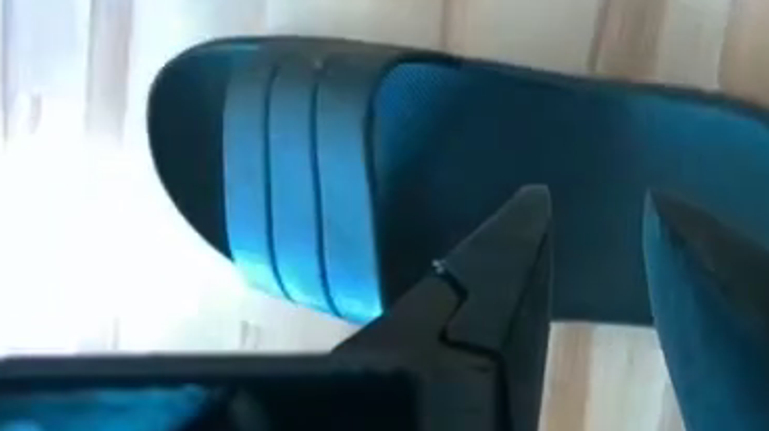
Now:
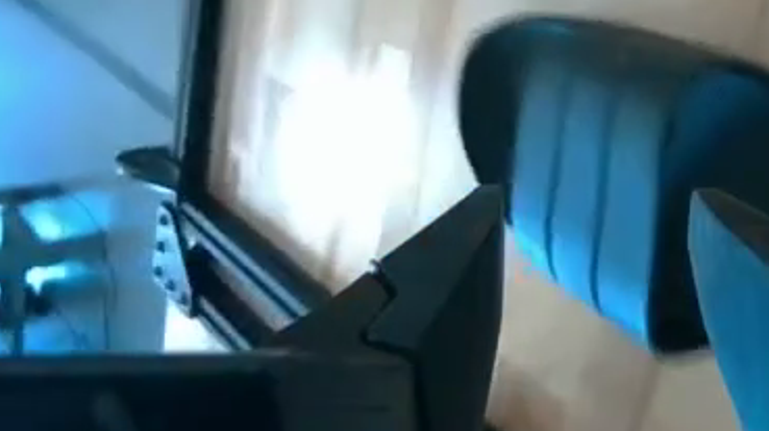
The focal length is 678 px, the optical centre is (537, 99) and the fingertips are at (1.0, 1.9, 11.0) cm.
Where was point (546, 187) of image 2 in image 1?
[262, 207]
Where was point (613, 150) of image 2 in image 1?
[321, 155]
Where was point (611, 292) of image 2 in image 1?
[345, 292]
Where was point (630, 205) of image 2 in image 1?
[347, 204]
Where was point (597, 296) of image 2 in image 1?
[331, 300]
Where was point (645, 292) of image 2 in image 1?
[377, 285]
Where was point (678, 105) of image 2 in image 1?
[375, 99]
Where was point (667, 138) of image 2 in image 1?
[370, 133]
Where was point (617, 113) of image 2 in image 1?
[320, 117]
